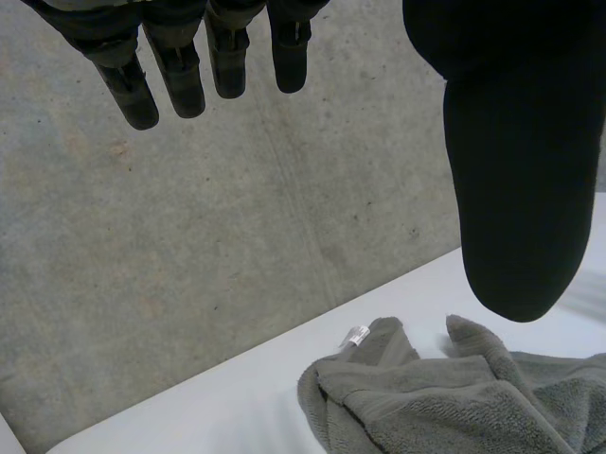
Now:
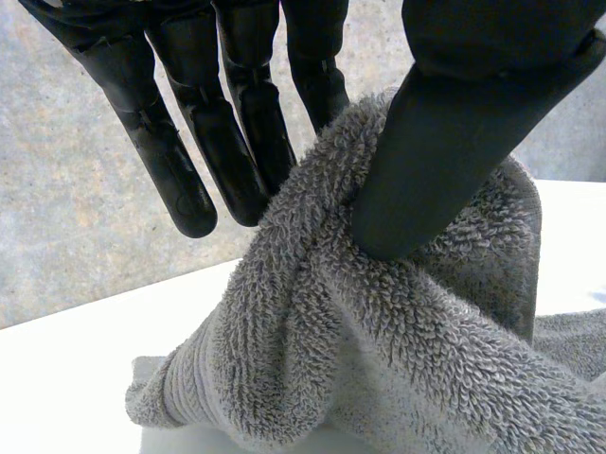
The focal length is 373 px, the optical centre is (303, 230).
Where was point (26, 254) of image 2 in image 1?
[99, 354]
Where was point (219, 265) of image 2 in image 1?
[284, 333]
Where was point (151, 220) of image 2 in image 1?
[211, 301]
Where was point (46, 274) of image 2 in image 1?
[120, 369]
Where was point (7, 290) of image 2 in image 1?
[86, 391]
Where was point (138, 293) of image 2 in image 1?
[210, 377]
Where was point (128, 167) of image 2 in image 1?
[184, 253]
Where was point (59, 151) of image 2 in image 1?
[117, 250]
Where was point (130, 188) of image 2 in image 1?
[188, 273]
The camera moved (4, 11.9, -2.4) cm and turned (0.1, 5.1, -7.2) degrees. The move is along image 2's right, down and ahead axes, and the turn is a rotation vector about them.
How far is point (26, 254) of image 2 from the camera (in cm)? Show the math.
Same point in image 1: (99, 354)
Lens distortion: small
With the camera's turn undone = (99, 354) rotated by (-0.1, -5.1, 7.2) degrees = (38, 332)
Shift in y = 332 - 254 = 78 px
Pixels from centre = 332 - 230 = 102 px
Depth = (focal length * move down - pixels from centre * move ahead) / shift = (373 * 11.9 - 102 * (-2.4)) / 78 = (4438.7 - (-244.8)) / 78 = 4683.5 / 78 = 60.0 cm
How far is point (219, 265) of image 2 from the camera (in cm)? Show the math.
Same point in image 1: (284, 333)
Lens distortion: small
With the camera's turn undone = (284, 333) rotated by (-0.1, -5.1, 7.2) degrees = (238, 329)
Shift in y = 329 - 265 = 64 px
Pixels from centre = 329 - 230 = 99 px
Depth = (focal length * move down - pixels from centre * move ahead) / shift = (373 * 11.9 - 99 * (-2.4)) / 64 = (4438.7 - (-237.6)) / 64 = 4676.3 / 64 = 73.1 cm
